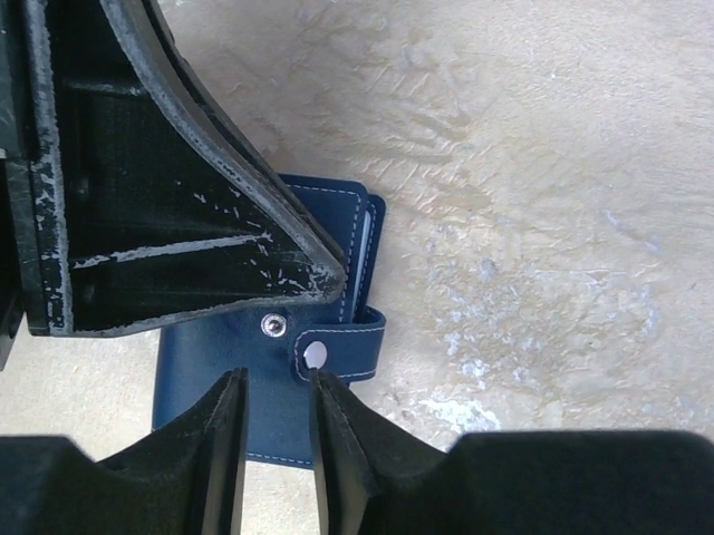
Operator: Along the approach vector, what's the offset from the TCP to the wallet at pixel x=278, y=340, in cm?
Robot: 2.6 cm
